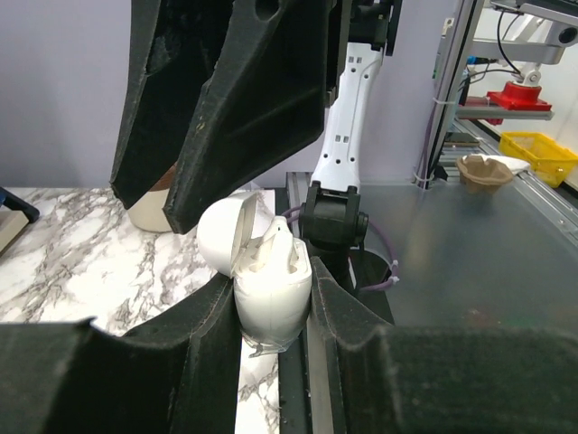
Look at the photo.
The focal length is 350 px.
Which sits closer to the camera, the spot at pixel 145,133 or the spot at pixel 93,165, in this frame?
Answer: the spot at pixel 145,133
Tell me whether the spot at pixel 22,287 is closer to the camera than the spot at pixel 481,363.
Answer: no
Figure out whether the spot at pixel 503,214 or the spot at pixel 385,307 is nearer the camera.
Answer: the spot at pixel 385,307
Looking at this photo, what's the depth of the spot at pixel 408,284? No need to be exact.
Answer: approximately 53 cm
